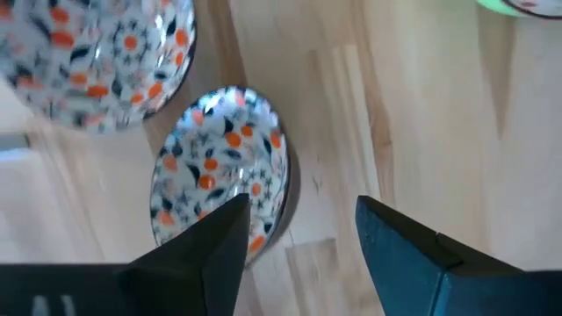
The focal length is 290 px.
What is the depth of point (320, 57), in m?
0.22
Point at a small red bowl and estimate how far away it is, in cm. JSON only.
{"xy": [219, 171], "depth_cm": 22.6}
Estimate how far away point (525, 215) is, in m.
0.24
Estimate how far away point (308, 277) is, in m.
0.25
